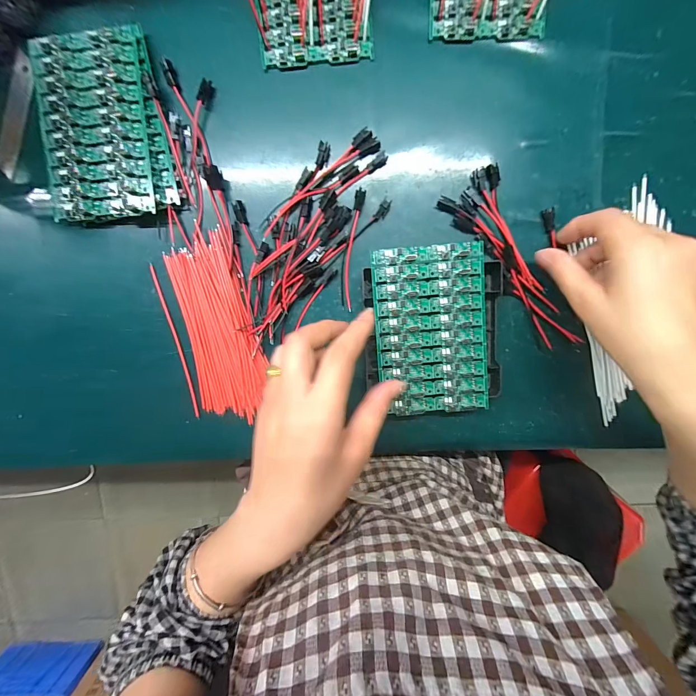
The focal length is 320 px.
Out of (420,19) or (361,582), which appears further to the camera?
(420,19)

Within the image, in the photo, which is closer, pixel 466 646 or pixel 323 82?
pixel 466 646

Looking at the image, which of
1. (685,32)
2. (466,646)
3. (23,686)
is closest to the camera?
(466,646)

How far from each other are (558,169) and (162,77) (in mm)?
336

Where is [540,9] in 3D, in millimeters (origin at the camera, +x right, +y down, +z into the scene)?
(149, -262, 247)

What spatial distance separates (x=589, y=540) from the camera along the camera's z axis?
52.7cm

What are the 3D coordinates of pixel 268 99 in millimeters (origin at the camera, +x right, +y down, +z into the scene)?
(-66, -208, 266)

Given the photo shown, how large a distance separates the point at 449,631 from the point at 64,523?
1.581 metres

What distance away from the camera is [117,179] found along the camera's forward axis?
25.7 centimetres

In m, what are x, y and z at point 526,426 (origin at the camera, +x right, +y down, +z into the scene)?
(0.169, 0.074, 0.302)

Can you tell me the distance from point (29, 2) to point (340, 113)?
0.821 feet

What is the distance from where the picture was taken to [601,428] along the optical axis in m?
0.299

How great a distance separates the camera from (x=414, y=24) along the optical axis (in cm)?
25.5

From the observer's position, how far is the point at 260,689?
0.536 ft

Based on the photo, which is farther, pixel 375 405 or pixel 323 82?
pixel 323 82

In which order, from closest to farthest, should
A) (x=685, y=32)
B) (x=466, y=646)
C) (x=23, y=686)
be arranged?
1. (x=466, y=646)
2. (x=685, y=32)
3. (x=23, y=686)

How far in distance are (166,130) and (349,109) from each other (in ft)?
0.495

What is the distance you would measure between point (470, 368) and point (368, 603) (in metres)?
0.183

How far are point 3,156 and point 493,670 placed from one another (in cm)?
51.0

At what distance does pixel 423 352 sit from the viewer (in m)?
0.270

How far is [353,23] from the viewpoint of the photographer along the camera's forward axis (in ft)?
0.828

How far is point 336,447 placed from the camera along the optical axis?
0.653 ft

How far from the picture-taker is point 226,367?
0.945 feet
